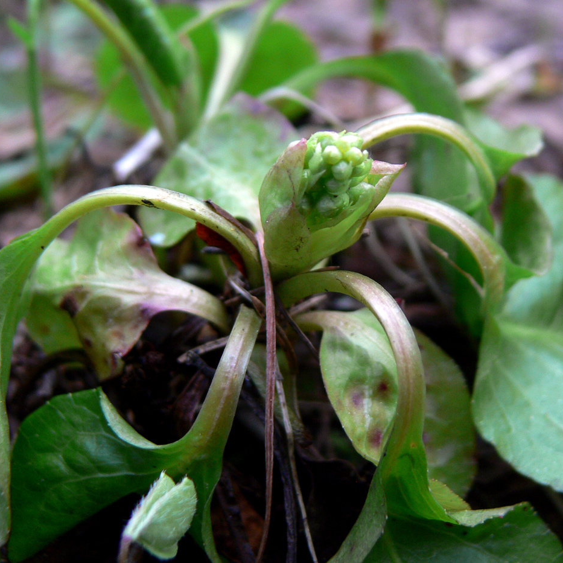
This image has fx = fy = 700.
### Straight-line distance, the curved stem at pixel (165, 204) to the plant stem at pixel (410, 384)? Report lengths in millimetres. Return JSON.
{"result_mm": 48}

### How far does the camera sit from the curved stem at pixel (165, 204)? Report lengths in millimetres. Return JSON.
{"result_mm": 112}

### I'd like the distance from the camera to the broad green leaf at pixel (0, 328). Report lengths in millimetres. Return JSON.
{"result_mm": 113}

### How much distance separates the camera from the plant stem at pixel (410, 384)? Report lengths in millimetres. Return JSON.
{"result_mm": 105}

### At what distance from the camera does pixel (470, 400) appear? Report lengths in millimetres. Return JSON.
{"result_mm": 126}

### Is it more than 55 mm from the camera to pixel (318, 181)? Return JSON.
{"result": true}

### How far from the camera would you say pixel (455, 465) is? Report lengths in millimetres. Return JSON.
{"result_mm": 121}

